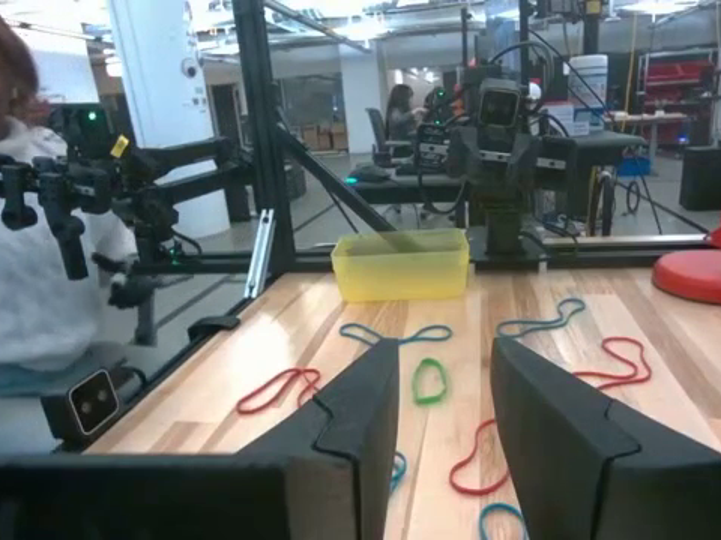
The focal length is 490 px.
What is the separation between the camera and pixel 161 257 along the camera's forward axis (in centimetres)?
86.2

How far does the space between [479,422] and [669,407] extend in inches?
6.19

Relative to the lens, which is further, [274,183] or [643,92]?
[643,92]

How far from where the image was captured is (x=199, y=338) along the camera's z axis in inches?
23.95

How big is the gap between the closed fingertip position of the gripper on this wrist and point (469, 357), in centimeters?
40.3

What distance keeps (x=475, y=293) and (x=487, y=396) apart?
0.827 feet

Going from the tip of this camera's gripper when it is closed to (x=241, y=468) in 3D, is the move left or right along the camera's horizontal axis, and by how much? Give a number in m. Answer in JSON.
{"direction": "left", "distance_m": 0.028}

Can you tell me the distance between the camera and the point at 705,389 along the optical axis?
0.396 m

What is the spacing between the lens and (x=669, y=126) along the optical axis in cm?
391.8

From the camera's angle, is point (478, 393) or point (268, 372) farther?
point (268, 372)

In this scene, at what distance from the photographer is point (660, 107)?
3.835 meters

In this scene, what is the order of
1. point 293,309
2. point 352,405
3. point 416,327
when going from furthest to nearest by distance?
point 293,309
point 416,327
point 352,405

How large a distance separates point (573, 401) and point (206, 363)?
511 millimetres

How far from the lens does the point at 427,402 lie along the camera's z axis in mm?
424

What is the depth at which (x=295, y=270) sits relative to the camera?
82.4cm

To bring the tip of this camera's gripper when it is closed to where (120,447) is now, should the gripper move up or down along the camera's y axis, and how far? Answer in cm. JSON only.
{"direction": "down", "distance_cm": 12.5}

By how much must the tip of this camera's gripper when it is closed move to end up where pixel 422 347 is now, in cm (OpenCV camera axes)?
(4.8, 6.4, 41.8)

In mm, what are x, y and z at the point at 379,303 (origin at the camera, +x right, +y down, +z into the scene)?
(26, 45, 655)

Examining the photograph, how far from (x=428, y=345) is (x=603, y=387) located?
18.1 centimetres

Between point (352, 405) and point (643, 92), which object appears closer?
point (352, 405)

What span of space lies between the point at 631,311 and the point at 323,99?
11.871ft

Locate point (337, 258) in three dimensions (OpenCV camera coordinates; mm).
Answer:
(-29, -15, 649)

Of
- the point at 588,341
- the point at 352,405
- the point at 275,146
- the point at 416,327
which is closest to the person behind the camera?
the point at 352,405

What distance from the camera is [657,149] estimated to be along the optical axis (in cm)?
401.0

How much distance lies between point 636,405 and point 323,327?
347mm

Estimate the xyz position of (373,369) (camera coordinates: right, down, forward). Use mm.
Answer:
(2, 18, 87)

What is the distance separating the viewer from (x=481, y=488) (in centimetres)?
32.3
